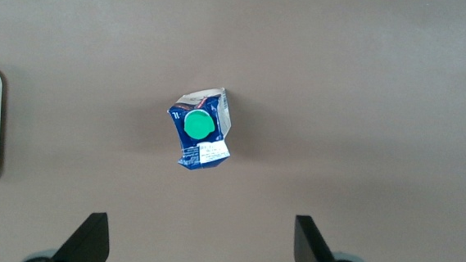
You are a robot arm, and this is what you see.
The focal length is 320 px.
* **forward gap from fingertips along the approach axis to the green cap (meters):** 0.207
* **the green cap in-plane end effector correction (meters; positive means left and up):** [0.018, 0.016]
